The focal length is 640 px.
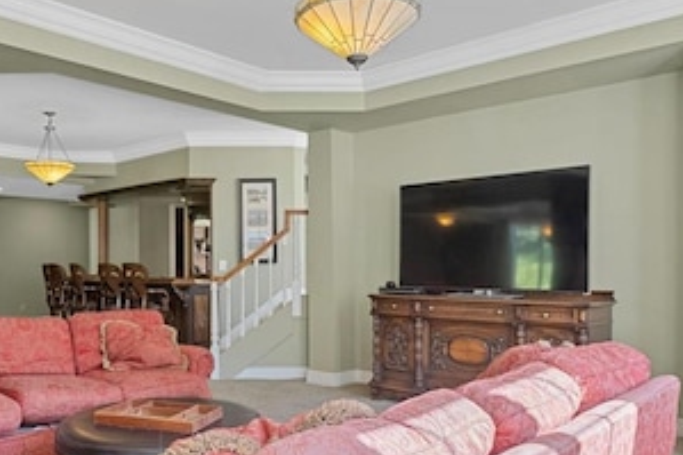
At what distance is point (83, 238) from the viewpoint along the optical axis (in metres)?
12.6

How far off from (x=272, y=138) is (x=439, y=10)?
3603 mm

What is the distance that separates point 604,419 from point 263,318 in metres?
5.12

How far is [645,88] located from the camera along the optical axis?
5078 mm

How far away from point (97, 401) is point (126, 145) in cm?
558

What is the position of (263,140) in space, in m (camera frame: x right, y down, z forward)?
(-0.98, -1.02, 7.70)

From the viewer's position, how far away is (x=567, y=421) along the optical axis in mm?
1931

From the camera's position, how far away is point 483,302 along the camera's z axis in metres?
4.99

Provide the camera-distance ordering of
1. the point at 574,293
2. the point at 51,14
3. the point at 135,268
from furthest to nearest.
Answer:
the point at 135,268, the point at 574,293, the point at 51,14

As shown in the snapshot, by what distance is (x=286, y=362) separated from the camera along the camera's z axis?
6630 millimetres

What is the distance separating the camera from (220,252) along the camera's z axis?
768cm

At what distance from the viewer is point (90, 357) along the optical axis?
156 inches

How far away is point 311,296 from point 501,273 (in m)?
1.96

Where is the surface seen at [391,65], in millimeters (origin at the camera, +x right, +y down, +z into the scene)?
(365, -1309, 5473)

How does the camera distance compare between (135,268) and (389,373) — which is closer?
(389,373)

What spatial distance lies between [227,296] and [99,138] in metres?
2.87

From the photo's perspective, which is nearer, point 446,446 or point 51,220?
point 446,446

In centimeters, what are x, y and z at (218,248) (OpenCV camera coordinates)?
(-155, 27, 768)

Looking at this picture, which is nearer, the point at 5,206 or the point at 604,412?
the point at 604,412

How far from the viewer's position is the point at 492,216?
5.34 meters

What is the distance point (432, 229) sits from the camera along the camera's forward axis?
18.5ft

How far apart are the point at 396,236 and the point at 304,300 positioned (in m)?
1.19

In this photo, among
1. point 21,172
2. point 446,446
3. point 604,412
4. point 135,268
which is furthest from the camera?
point 21,172
